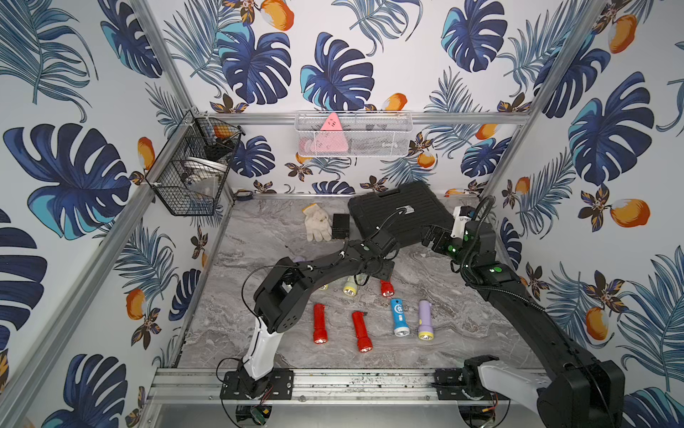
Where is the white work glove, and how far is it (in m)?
(318, 225), 1.125 m
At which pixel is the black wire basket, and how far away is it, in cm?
(188, 178), 85.5 cm
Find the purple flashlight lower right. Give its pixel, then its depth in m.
(425, 332), 0.822 m
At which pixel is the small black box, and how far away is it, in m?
(341, 229), 1.067 m
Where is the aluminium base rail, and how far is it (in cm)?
(331, 384), 77.3 cm
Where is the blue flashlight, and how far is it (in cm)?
(401, 327), 83.5 cm
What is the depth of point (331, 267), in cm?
58.1
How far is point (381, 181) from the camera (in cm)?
122.8
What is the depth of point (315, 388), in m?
0.770
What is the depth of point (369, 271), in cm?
70.9
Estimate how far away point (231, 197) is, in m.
1.239
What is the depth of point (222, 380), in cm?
75.2
